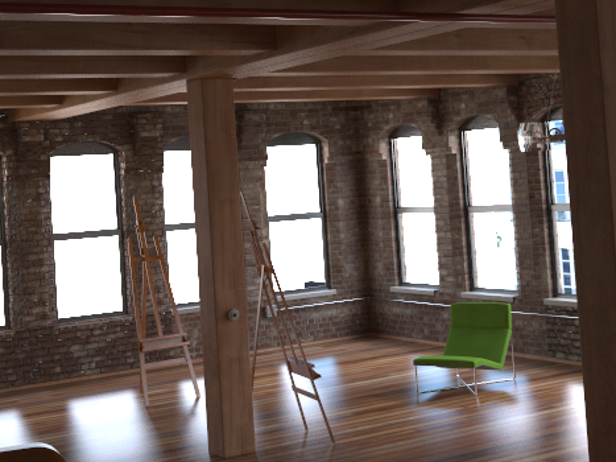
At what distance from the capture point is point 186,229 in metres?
14.9

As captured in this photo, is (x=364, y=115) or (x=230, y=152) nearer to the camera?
(x=230, y=152)

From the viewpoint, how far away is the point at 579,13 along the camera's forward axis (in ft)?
19.1

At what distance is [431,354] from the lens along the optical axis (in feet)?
46.8

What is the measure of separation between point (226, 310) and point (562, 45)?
4459 mm

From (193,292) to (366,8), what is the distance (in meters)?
8.66

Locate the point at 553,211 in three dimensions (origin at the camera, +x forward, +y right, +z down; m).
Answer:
(13.22, 2.77, -0.22)

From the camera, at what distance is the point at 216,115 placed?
31.4ft

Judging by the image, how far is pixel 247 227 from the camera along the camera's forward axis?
15.2 meters

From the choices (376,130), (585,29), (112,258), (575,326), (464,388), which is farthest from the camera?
(376,130)

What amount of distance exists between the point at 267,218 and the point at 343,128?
168 centimetres

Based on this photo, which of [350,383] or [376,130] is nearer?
[350,383]

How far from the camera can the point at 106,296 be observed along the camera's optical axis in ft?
47.2

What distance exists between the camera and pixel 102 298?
47.1 ft

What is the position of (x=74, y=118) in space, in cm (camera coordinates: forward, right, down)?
(1392, -280, -135)

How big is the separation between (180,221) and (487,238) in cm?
387

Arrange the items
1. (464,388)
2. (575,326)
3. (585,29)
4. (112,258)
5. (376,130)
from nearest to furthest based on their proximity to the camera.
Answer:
(585,29) < (464,388) < (575,326) < (112,258) < (376,130)

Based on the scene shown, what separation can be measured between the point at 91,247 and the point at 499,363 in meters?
5.24

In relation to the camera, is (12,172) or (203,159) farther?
(12,172)

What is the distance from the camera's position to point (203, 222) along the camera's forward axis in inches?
379

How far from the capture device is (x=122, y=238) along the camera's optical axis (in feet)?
47.5

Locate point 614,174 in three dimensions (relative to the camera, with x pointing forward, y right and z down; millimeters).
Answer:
(5790, 1517, -279)

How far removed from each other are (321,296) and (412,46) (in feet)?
24.3
